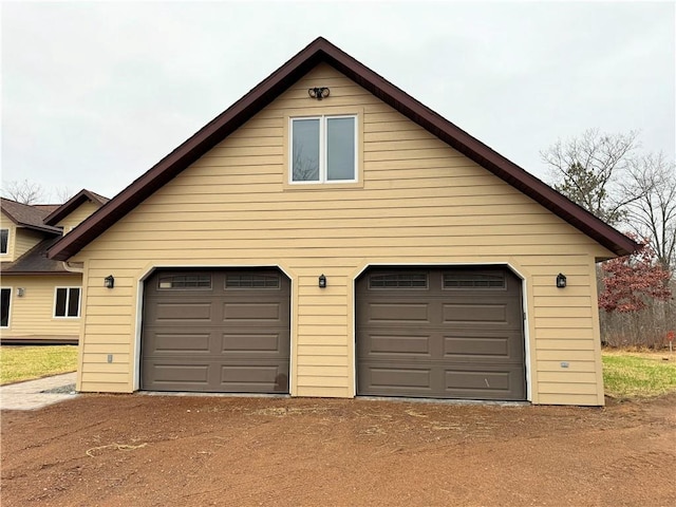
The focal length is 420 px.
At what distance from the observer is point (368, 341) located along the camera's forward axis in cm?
728

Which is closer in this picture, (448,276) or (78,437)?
(78,437)

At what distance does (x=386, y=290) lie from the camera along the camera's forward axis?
737 cm

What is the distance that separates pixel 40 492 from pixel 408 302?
5385 mm

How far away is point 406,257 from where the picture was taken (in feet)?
23.6

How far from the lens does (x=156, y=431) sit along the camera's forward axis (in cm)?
537

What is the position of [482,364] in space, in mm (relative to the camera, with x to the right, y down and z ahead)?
(2392, 1849, 6992)

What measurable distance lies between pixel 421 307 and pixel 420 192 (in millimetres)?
1984

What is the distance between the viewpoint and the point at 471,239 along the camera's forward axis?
7.08 meters

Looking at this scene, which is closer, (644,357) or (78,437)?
(78,437)

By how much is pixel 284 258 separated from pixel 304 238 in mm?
501

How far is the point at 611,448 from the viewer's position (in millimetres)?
4758

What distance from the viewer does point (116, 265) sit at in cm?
775

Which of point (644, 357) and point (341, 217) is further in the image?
point (644, 357)

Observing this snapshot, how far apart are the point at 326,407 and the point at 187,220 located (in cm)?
411

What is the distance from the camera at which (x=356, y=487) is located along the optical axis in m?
3.70

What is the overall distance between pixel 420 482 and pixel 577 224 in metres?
4.92

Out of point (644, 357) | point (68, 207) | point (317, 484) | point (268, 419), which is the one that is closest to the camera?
point (317, 484)

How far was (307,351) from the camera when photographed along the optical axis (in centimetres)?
723

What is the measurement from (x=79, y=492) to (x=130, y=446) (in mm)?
1211

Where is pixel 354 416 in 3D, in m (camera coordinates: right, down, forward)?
(0.23, 2.31, 5.97)

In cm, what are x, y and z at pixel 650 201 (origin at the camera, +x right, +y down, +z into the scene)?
(1620, -271, 2188)

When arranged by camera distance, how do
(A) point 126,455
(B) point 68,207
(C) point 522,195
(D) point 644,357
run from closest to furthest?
(A) point 126,455
(C) point 522,195
(D) point 644,357
(B) point 68,207
